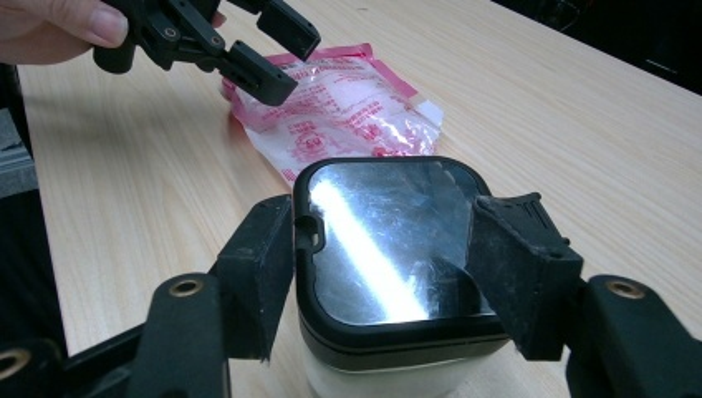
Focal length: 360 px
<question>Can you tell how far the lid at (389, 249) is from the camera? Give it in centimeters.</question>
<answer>12 centimeters.</answer>
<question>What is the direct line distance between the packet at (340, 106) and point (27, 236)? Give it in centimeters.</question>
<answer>26 centimeters.</answer>
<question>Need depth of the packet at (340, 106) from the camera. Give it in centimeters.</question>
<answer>27 centimeters.</answer>
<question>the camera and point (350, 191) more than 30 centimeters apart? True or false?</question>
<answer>False.</answer>
